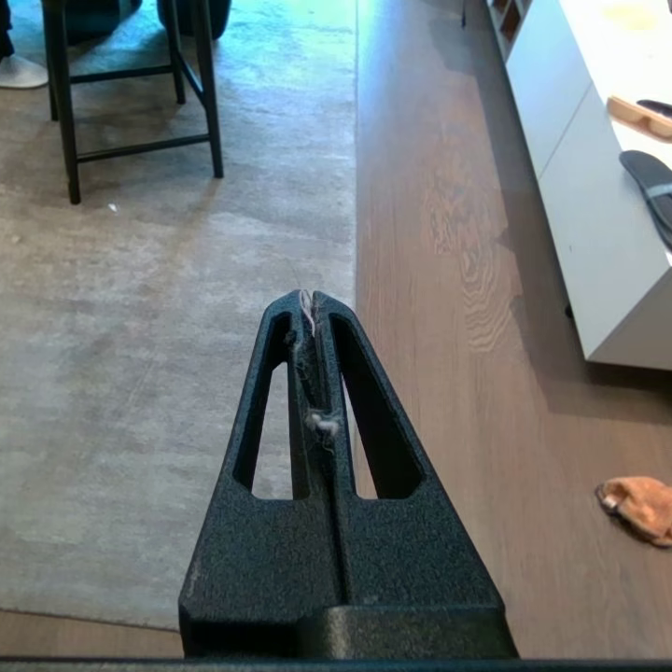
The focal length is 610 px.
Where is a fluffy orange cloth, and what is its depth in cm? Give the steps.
Location: (638, 497)
Opposite edges: (636, 529), (653, 479)
Apparent span = √((653 - 636)² + (529 - 479)²) = 53 px
True span ≈ 10.6 cm
Depth = focal length × true span / apparent span = 610 × 10.6 / 53 = 122.0 cm
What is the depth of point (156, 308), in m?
1.433
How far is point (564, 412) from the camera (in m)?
1.337
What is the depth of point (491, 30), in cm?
235.7
